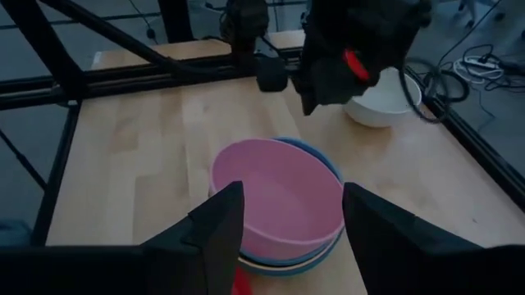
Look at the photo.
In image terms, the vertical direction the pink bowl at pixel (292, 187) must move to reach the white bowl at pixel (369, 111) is up.
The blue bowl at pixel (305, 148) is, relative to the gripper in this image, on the right.
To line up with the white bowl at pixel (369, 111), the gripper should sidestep right.
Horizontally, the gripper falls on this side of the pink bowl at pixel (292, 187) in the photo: left
